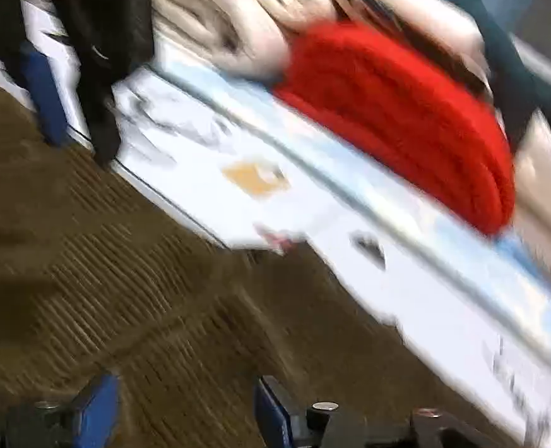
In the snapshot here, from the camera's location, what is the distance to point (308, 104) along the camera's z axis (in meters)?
1.01

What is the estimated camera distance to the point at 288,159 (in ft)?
2.34

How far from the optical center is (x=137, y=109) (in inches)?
23.50

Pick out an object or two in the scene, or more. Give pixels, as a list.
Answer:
- pants (41,254)

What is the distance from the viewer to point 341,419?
0.09 m

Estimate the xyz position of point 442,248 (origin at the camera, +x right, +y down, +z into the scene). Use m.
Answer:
(0.275, 0.034, 0.738)

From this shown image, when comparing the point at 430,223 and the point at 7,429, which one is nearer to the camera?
the point at 7,429

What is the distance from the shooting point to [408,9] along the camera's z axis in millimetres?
989

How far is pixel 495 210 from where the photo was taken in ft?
2.99

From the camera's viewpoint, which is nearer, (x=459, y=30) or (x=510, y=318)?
(x=510, y=318)

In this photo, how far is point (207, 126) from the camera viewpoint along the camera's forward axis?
0.66m

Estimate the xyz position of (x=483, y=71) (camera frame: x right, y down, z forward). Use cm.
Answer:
(51.8, -38.0, 103.4)

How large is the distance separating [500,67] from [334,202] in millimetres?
726

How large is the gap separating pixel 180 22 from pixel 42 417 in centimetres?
112.7

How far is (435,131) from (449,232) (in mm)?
216

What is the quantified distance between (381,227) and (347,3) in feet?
2.08

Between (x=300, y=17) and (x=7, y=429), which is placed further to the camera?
(x=300, y=17)

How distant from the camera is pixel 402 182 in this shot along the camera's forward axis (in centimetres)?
94.1
